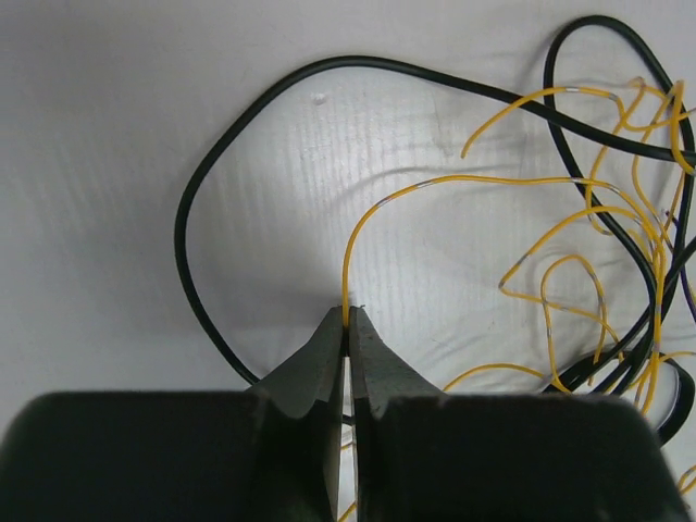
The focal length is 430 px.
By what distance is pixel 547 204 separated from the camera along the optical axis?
6.37 inches

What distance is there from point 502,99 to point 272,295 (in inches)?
3.99

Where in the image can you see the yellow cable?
(346,266)

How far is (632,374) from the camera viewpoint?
18.0 cm

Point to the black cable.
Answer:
(182, 233)

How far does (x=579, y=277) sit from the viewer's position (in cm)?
17.5

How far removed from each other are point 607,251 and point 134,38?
0.187 metres

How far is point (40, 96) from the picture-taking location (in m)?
0.115

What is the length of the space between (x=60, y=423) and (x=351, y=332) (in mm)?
88

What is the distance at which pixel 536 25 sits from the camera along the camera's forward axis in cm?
14.1

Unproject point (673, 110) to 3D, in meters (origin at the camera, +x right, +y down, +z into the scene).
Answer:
(0.132, -0.064, 0.159)

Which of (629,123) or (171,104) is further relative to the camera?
(629,123)

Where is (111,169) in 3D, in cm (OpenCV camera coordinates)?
(-6.5, -3.1, 12.4)

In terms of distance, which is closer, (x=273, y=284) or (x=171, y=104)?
(x=171, y=104)

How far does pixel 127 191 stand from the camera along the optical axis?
0.416ft

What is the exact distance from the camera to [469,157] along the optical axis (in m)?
0.149

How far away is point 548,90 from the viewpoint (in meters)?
0.139

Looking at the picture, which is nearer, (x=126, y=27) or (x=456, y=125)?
(x=126, y=27)

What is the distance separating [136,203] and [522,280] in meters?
0.143
